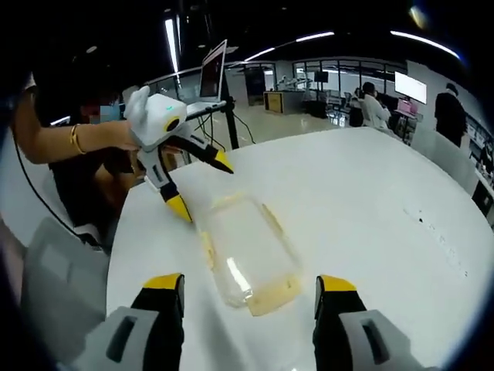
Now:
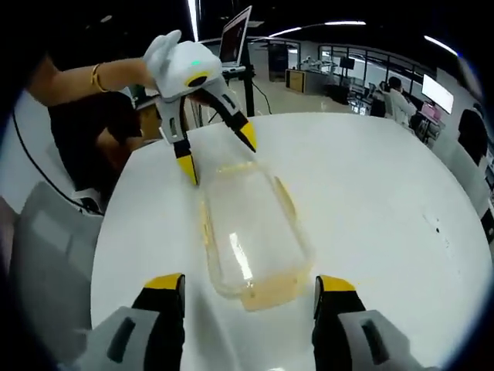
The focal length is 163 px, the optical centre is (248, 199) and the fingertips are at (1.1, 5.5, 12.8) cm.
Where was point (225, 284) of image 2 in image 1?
[232, 294]
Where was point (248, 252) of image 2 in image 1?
[245, 268]
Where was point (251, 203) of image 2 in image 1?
[243, 229]
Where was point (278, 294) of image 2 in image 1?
[277, 298]
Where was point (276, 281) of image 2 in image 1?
[272, 286]
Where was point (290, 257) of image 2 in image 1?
[281, 266]
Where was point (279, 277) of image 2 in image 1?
[275, 283]
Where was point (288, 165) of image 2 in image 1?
[272, 191]
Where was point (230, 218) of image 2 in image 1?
[227, 245]
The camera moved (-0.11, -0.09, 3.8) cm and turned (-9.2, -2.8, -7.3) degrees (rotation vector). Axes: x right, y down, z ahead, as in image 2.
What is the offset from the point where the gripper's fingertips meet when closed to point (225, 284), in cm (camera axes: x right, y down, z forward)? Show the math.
Same point in image 1: (232, 294)
Lens distortion: too large to triangulate
Depth ≈ 14.7 cm
Right of the camera ≈ -2.3 cm
Down from the camera ≈ 8.5 cm
Offset = (right, down, depth) - fingertips = (-2.3, 8.5, 14.7) - (1.1, 5.5, 12.8) = (-3.4, 3.0, 1.9) cm
Would the fingertips close on that exact spot? no
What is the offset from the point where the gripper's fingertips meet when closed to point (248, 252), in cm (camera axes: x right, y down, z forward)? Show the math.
Same point in image 1: (245, 268)
Lens distortion: too large to triangulate
Depth ≈ 17.0 cm
Right of the camera ≈ 0.0 cm
Down from the camera ≈ 5.7 cm
Offset = (right, down, depth) - fingertips = (0.0, 5.7, 17.0) - (1.1, 5.5, 12.8) = (-1.1, 0.2, 4.2) cm
Would the fingertips close on that exact spot? no
